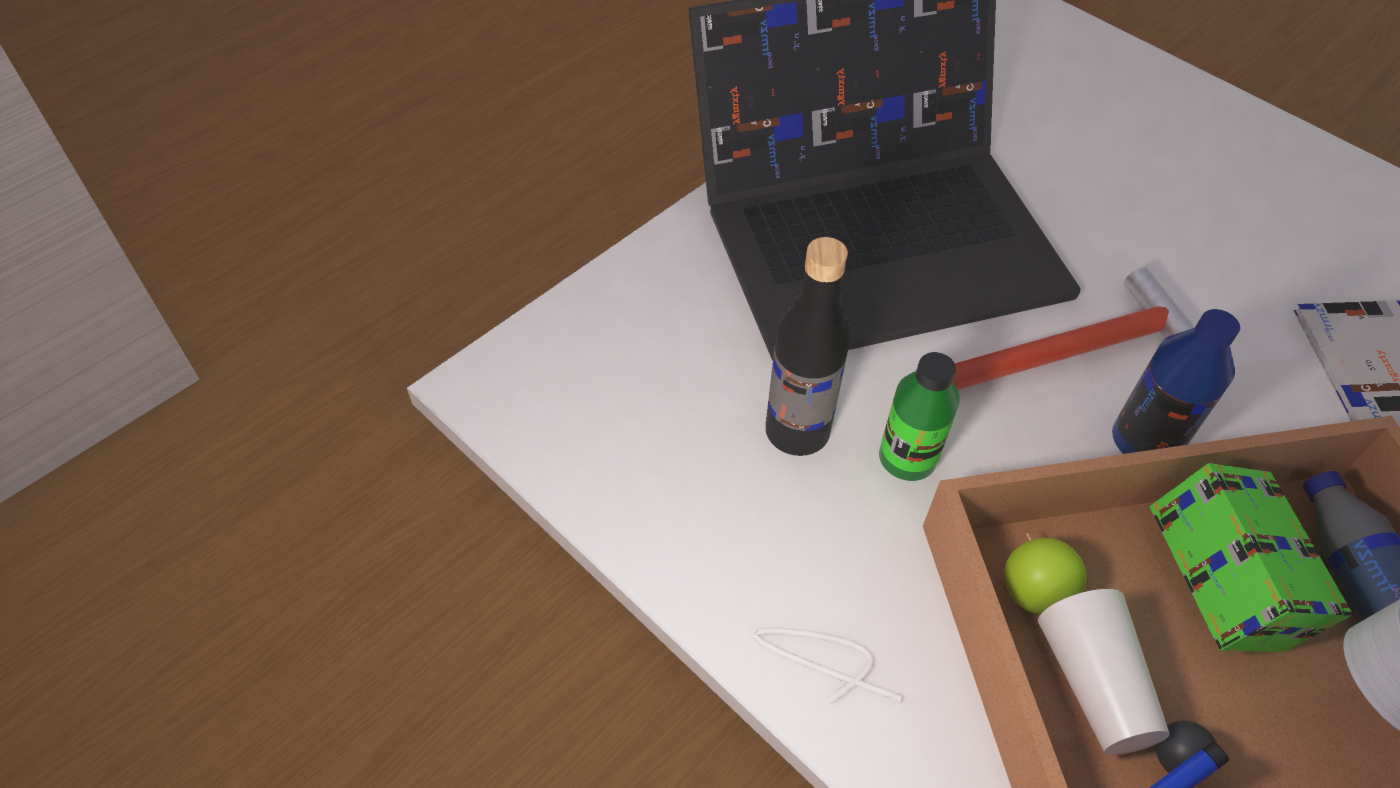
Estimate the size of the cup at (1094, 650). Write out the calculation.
Actual size ≈ 11.5 cm
Endpoints: (1076, 594), (1128, 752)
Size in the image = √((1128 − 1076)² + (752 − 594)²) = 166 px
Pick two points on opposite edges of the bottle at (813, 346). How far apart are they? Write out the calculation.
Actual size ≈ 5.6 cm
Endpoints: (776, 339), (846, 353)
Size in the image = √((846 − 776)² + (353 − 339)²) = 71 px
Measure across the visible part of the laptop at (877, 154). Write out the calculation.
Actual size ≈ 32.5 cm
Endpoints: (707, 192), (990, 129)
Size in the image = √((990 − 707)² + (192 − 129)²) = 290 px
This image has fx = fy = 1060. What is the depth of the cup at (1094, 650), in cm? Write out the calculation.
Distance = focal length × actual size / size in the image = 1060 × 11.5 / 166 = 73.4 cm
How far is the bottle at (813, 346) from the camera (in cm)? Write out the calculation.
Distance = focal length × actual size / size in the image = 1060 × 5.6 / 71 = 83.6 cm
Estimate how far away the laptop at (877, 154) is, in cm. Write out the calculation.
Distance = focal length × actual size / size in the image = 1060 × 32.5 / 290 = 118.8 cm
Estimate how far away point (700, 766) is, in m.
1.505
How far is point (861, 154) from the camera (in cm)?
114.6
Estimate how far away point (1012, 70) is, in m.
1.294
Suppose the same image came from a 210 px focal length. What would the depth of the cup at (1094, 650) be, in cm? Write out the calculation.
Distance = focal length × actual size / size in the image = 210 × 11.5 / 166 = 14.5 cm
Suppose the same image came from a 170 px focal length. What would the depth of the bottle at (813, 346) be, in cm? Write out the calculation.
Distance = focal length × actual size / size in the image = 170 × 5.6 / 71 = 13.4 cm
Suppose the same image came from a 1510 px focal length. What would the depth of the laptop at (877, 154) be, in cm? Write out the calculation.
Distance = focal length × actual size / size in the image = 1510 × 32.5 / 290 = 169.2 cm
